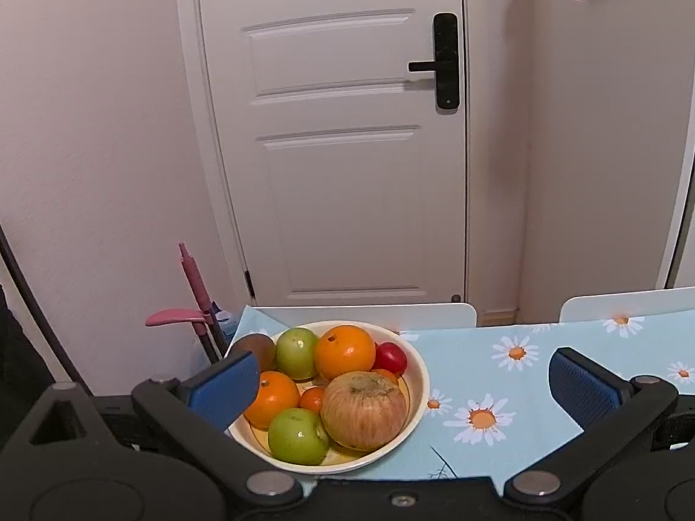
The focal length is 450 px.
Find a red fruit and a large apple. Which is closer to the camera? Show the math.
Red fruit: at (391, 358), depth ≈ 44.0 cm
Large apple: at (365, 409), depth ≈ 33.9 cm
Comparison: 33.9 < 44.0
Answer: large apple
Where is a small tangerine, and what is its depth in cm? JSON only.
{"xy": [312, 399], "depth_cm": 39.0}
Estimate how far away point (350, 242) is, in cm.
145.9
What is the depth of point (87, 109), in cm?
73.9
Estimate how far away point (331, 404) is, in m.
0.348
